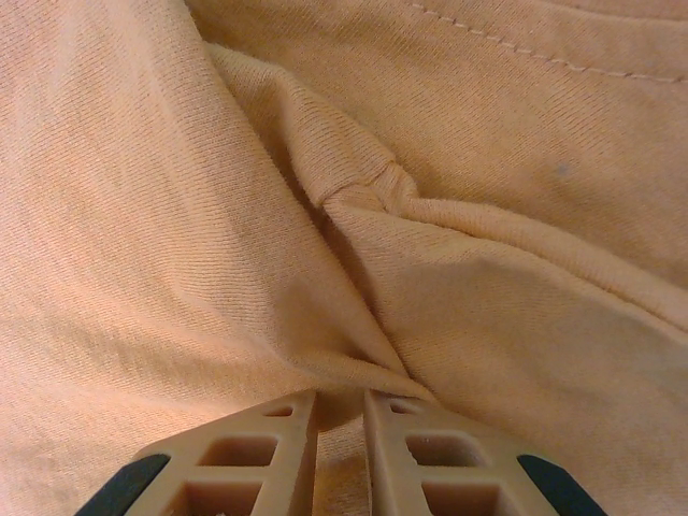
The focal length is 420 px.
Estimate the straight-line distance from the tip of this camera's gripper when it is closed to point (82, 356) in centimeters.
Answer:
6.5

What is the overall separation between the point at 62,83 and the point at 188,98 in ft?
0.104

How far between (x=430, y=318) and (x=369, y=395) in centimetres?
2.0

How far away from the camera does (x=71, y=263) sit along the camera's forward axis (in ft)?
0.316

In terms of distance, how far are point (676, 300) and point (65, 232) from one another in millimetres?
125

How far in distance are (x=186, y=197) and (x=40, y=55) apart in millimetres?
45

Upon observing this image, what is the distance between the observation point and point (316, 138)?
83mm

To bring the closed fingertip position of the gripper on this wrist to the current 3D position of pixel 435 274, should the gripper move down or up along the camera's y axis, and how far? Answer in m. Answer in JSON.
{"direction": "up", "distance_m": 0.030}

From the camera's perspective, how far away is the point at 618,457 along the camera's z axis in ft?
0.287

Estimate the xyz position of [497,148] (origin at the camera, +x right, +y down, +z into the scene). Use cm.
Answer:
(2.9, -2.0, 7.8)

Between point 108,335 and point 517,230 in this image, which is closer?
point 517,230

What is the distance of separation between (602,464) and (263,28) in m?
0.115

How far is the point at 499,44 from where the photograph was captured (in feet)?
0.243

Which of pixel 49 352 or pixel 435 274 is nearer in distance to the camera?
pixel 435 274

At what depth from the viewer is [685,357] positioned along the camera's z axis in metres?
0.079

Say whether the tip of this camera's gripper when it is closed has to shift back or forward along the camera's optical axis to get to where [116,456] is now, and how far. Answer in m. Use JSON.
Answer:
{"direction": "forward", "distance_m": 0.018}

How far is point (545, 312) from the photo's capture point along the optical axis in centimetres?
8.4

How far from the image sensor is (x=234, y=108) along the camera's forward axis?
0.079m

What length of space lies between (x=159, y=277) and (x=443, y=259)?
6.1 cm

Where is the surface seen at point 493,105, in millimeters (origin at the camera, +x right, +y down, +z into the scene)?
(28, -27, 76)

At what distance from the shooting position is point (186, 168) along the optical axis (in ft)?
0.265

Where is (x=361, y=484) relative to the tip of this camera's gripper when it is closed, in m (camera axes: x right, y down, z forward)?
(0.004, 0.018, 0.001)

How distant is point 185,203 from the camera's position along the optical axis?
0.275ft

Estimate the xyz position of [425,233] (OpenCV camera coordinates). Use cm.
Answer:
(1.6, -0.4, 8.3)
